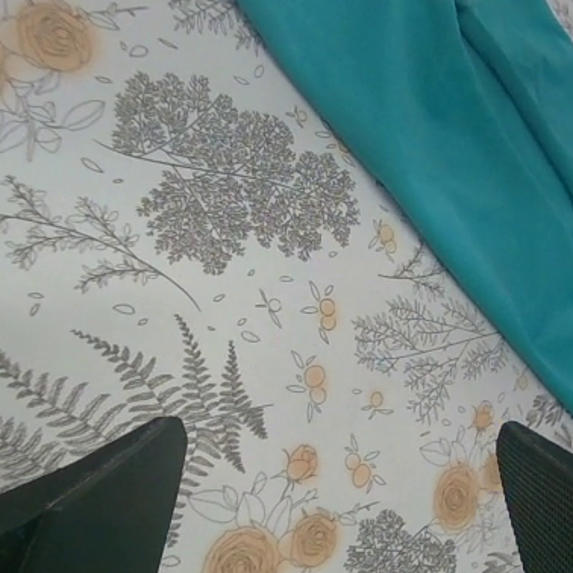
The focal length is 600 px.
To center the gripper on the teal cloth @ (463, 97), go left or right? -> Right, judging by the image.
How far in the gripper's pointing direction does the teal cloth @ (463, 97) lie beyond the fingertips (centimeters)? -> It's 26.8 centimeters.
